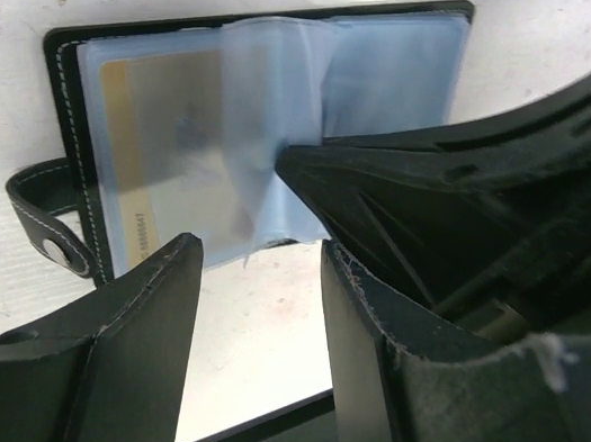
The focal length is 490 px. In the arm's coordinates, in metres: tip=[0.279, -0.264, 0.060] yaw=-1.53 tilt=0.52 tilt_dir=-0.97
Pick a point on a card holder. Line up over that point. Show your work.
Card holder: pixel (189, 95)
Spot straight below the gripper: (213, 178)
Error right in the picture: about -0.006 m
Error up in the picture: about 0.034 m
Picture right, in the arm's axes = (cos(yaw), sin(yaw)) = (cos(-1.53), sin(-1.53)) = (0.041, -0.999)
Picture up, in the arm's axes = (-sin(yaw), cos(yaw)) = (0.999, 0.041)
Move = error right * picture right + error up * picture up = -0.006 * (0.041, -0.999) + 0.034 * (0.999, 0.041) = (0.034, 0.007) m
New position = tip + move = (0.279, -0.264) + (0.034, 0.007) = (0.313, -0.257) m
Length of the move = sqrt(0.034^2 + 0.007^2) = 0.035 m
Lined up to begin with (within 0.02 m)? 0.035 >= 0.02, so no
